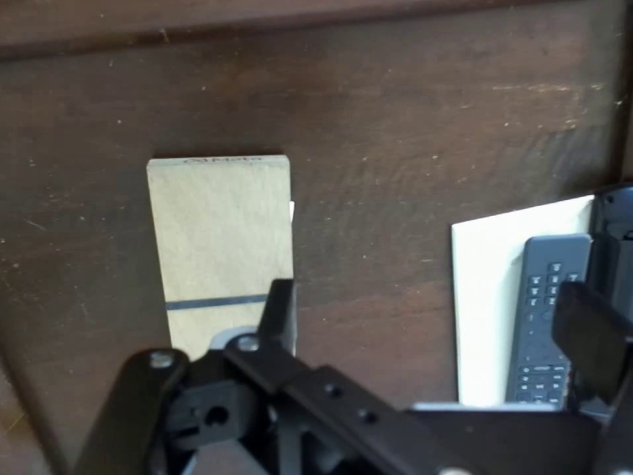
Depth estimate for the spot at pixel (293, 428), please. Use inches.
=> 3.7 inches
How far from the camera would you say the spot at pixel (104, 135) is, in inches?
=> 11.1 inches
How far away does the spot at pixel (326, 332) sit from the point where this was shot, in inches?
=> 14.3 inches
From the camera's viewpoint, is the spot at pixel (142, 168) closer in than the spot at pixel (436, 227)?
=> yes
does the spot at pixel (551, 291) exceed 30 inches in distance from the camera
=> no
